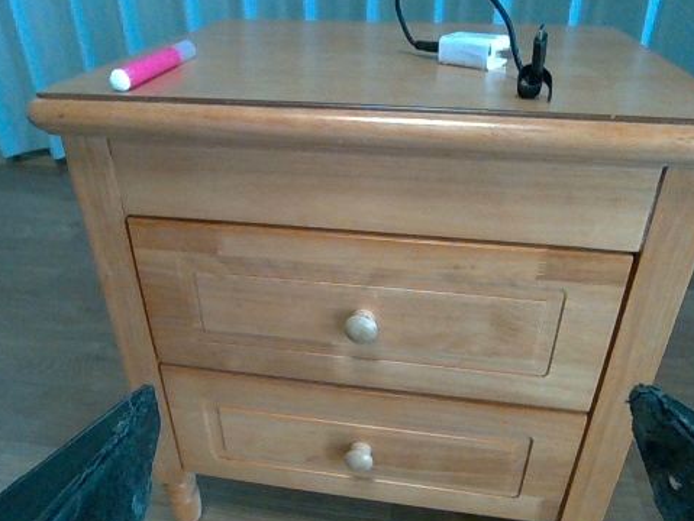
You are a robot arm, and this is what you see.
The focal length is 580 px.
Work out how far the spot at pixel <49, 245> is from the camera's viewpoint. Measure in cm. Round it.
127
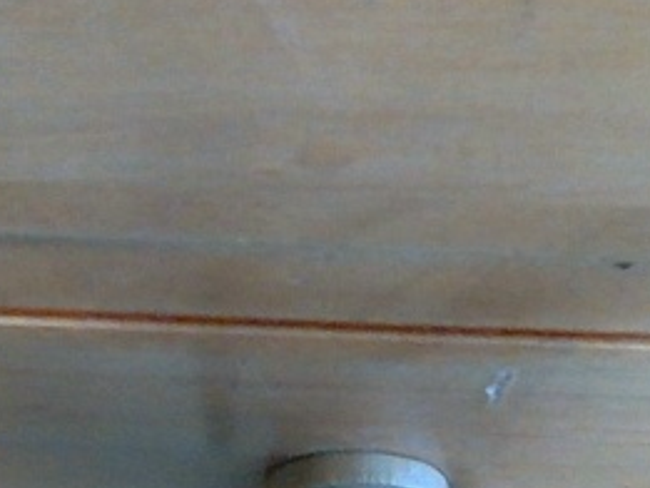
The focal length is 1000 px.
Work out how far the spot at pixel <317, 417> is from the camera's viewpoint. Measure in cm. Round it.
8
